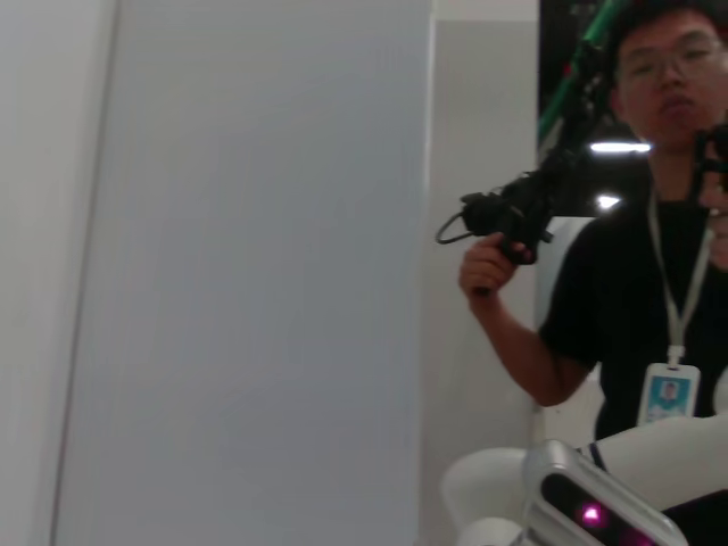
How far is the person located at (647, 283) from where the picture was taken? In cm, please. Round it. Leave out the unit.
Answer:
89
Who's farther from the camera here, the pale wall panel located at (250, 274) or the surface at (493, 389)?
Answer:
surface at (493, 389)
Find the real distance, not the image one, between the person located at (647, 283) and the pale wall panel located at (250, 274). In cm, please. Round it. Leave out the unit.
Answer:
51
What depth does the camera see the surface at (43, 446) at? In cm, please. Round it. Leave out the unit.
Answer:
68
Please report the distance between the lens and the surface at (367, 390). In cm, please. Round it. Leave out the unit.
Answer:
70
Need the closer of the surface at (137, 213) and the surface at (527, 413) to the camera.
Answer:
surface at (137, 213)
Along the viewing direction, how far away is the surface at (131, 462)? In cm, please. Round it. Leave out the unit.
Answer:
70
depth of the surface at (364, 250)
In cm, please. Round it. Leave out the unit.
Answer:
71
